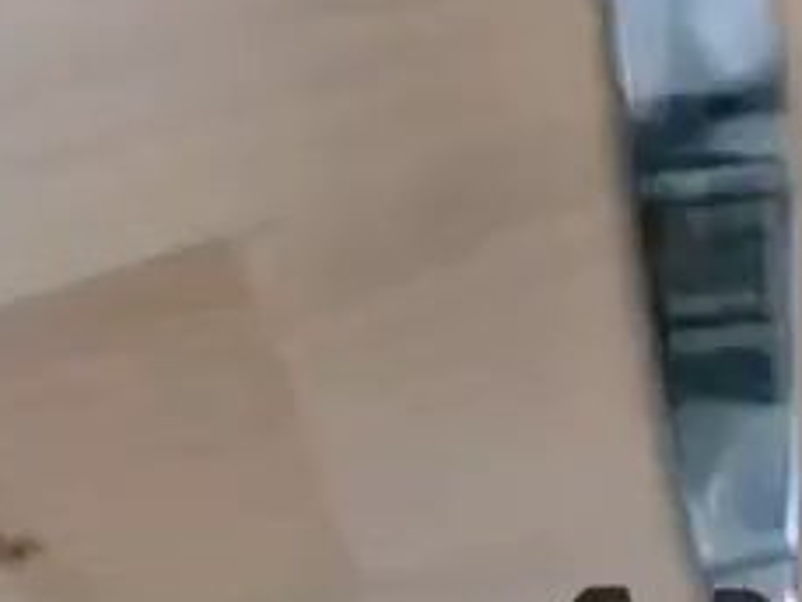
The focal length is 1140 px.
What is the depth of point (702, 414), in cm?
14.0
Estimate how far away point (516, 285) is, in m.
0.13
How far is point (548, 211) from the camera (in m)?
0.13
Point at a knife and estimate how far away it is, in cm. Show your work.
Location: (695, 218)
Edges: (634, 211), (790, 189)
Span in pixels = sqrt((790 - 634)^2 + (211 - 189)^2) = 158 px
Physical span: about 1.8 cm
Depth = focal length * physical span / span in pixels = 1140 * 1.8 / 158 = 13.0 cm
